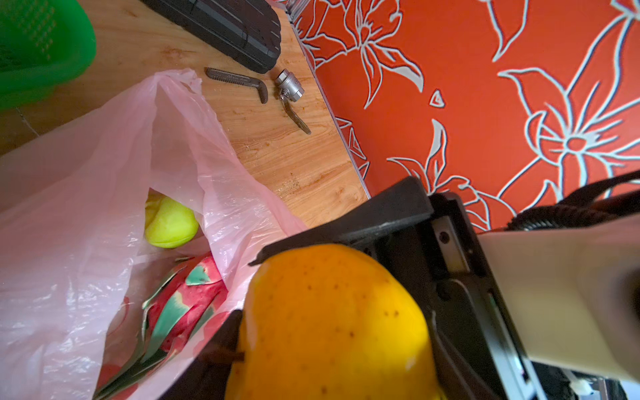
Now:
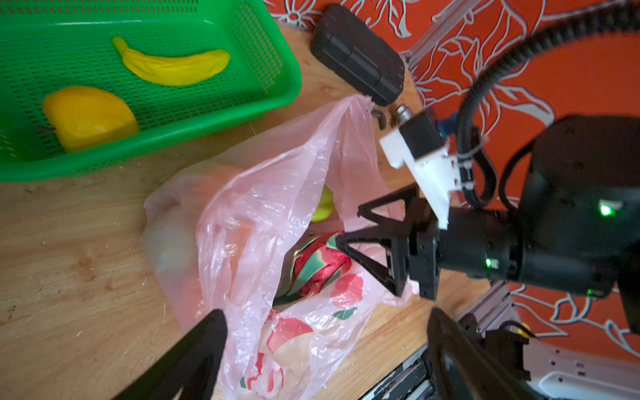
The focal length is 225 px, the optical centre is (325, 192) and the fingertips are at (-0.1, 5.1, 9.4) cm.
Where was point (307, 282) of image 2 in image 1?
[167, 336]
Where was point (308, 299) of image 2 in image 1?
[171, 361]
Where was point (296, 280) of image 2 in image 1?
[152, 338]
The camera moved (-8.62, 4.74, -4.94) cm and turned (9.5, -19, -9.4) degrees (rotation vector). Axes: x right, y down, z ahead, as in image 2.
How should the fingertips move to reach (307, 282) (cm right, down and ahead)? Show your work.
Match in image 1: (167, 336)
Lens distortion: small
Without the rotation = (167, 336) rotated by (-9.5, 19, 9.4) degrees = (228, 341)
Disparity in x = 228 - 307 = -79 px
Pixels from centre = 228 - 325 = -97 px
Depth = (focal length × move right - pixels from centre × move ahead) / disparity = (225 × (-8.62) - (-97) × (-4.94)) / (-79) = (-1939.5 - 479.18) / (-79) = -2418.68 / (-79) = 30.6 cm
Right of the camera ≈ -2.4 cm
Down from the camera ≈ 11.5 cm
Offset = (right, down, depth) - fingertips = (-2.4, 11.5, 30.6) - (-0.1, 5.1, 9.4) = (-2.3, 6.4, 21.2) cm
Between the fingers? no
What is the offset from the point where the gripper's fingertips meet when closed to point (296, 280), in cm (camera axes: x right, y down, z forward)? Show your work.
Match in image 1: (152, 338)
Lens distortion: small
Without the rotation = (152, 338) rotated by (-9.5, 19, 9.4) degrees = (217, 338)
Disparity in x = 217 - 296 = -79 px
Pixels from centre = 217 - 325 = -108 px
Depth = (focal length × move right - pixels from centre × move ahead) / disparity = (225 × (-8.62) - (-108) × (-4.94)) / (-79) = (-1939.5 - 533.52) / (-79) = -2473.02 / (-79) = 31.3 cm
Right of the camera ≈ -4.0 cm
Down from the camera ≈ 11.5 cm
Offset = (right, down, depth) - fingertips = (-4.0, 11.5, 31.3) - (-0.1, 5.1, 9.4) = (-3.9, 6.4, 21.9) cm
Between the fingers? no
